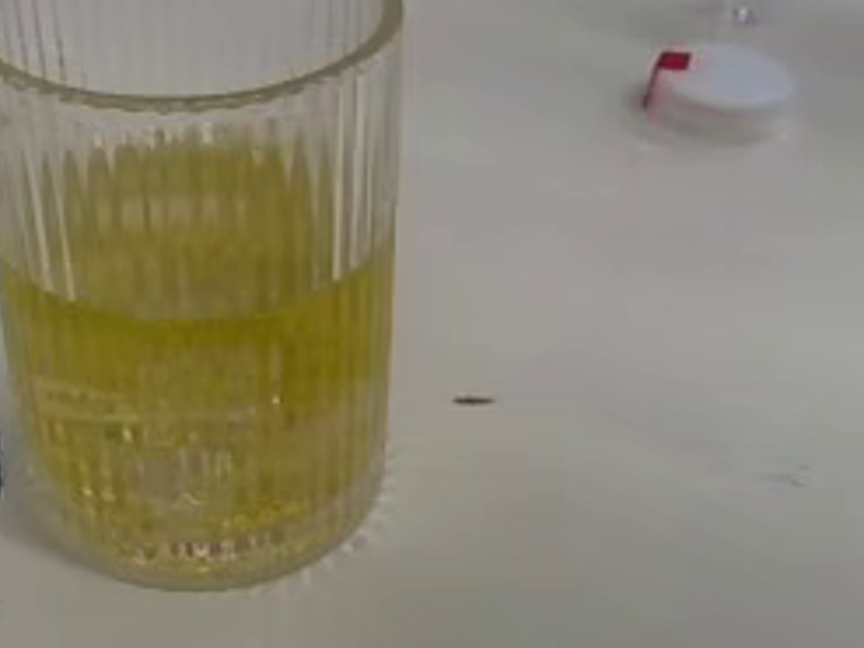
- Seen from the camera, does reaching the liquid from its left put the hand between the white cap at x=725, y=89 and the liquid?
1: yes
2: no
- 2
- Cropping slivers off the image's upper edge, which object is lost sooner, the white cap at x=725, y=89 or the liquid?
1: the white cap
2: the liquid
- 1
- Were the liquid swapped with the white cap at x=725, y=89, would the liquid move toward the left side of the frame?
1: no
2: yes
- 1
